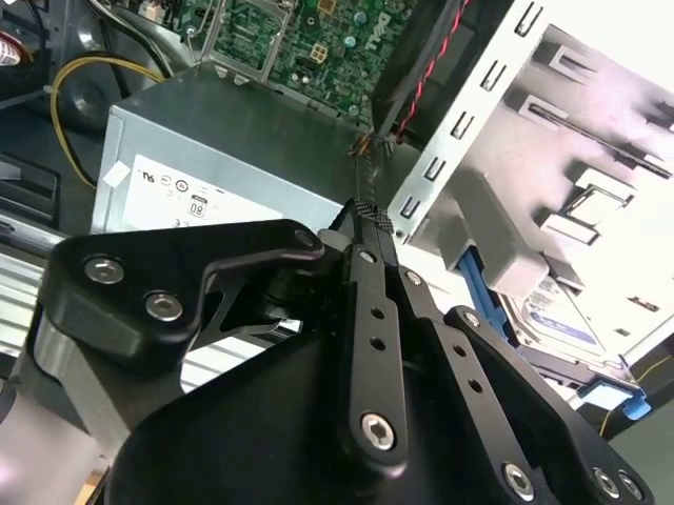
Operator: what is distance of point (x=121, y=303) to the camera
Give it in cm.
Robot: 6.8
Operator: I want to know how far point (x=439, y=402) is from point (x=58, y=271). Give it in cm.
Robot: 7.4
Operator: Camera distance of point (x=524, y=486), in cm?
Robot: 6.4
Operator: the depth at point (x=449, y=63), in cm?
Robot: 17.5
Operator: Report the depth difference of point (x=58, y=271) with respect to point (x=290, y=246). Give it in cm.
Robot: -3.7
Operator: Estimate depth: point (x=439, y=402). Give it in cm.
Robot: 8.4
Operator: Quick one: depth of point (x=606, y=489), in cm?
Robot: 7.4
